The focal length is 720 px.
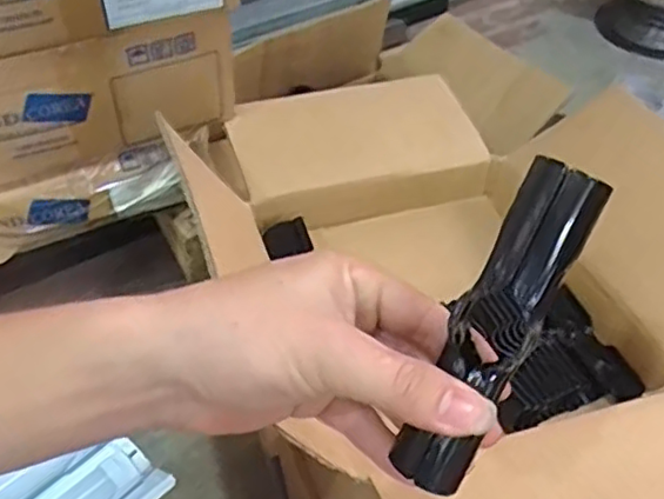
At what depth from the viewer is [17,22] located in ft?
1.891

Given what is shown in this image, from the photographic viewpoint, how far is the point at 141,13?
24.19 inches

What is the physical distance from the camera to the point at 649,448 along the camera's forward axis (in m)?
0.511

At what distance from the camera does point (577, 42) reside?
149.1 cm

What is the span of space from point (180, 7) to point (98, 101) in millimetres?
118

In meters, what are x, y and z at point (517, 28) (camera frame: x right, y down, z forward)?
(0.385, -0.457, 1.511)

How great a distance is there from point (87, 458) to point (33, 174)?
0.281 metres

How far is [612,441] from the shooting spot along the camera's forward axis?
0.516 m

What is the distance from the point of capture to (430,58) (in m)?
1.015

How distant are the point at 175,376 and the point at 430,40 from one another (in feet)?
2.860

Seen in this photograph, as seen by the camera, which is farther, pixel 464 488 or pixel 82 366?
pixel 464 488

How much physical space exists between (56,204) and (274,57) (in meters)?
0.352

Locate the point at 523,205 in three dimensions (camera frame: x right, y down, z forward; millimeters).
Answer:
(71, -16, 270)

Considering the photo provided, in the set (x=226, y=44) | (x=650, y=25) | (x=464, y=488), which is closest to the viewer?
(x=464, y=488)

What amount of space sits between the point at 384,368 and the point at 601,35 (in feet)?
4.740

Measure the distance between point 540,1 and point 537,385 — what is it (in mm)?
1214

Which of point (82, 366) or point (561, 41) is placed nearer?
point (82, 366)

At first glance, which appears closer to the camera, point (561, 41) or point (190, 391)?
point (190, 391)

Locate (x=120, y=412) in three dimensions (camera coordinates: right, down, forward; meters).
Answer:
(-0.077, 0.059, 0.263)

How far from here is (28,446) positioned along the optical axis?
25.6 centimetres

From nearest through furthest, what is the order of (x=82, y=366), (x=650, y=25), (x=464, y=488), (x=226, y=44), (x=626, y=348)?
(x=82, y=366), (x=464, y=488), (x=626, y=348), (x=226, y=44), (x=650, y=25)

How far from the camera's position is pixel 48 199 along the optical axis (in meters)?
0.723

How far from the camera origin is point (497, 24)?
1513 millimetres
